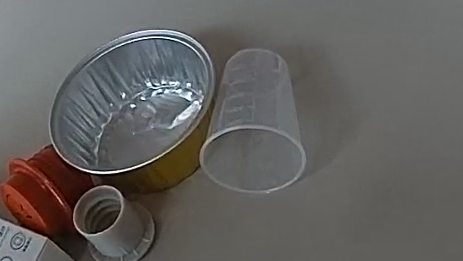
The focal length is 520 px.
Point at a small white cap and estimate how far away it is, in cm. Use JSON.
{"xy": [116, 228], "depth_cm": 20.6}
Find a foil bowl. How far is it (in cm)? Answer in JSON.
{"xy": [133, 109], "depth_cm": 27.7}
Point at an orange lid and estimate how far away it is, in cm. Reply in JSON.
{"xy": [38, 186], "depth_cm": 21.3}
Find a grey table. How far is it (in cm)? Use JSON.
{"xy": [398, 130], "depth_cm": 22.7}
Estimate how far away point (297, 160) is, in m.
0.232
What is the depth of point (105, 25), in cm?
32.9
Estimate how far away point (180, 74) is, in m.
0.264
